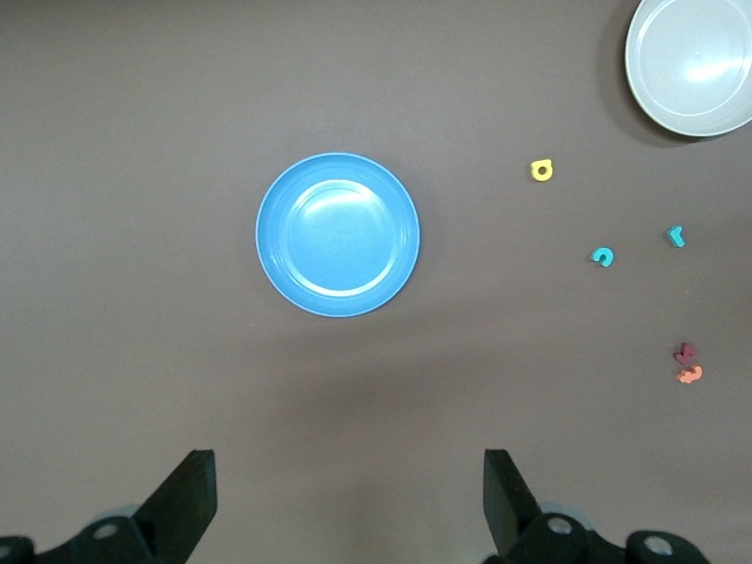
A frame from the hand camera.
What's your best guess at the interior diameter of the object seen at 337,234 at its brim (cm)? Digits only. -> 18
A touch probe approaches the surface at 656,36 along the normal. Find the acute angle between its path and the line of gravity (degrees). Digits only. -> 2
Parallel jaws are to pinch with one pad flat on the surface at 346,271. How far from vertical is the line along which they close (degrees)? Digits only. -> 0
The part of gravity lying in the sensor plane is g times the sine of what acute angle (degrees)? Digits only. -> 8
